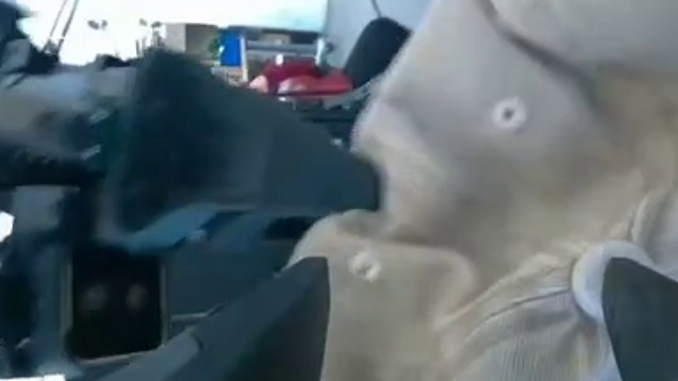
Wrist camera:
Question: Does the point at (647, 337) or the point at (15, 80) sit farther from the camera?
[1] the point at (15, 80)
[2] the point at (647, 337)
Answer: 1

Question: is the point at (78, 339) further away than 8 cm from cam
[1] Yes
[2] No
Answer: 1

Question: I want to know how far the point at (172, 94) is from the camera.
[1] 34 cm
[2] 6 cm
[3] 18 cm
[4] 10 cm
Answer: 3

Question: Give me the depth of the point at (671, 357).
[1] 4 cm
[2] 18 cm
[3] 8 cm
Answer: 3

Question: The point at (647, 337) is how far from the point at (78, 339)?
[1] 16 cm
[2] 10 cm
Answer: 1

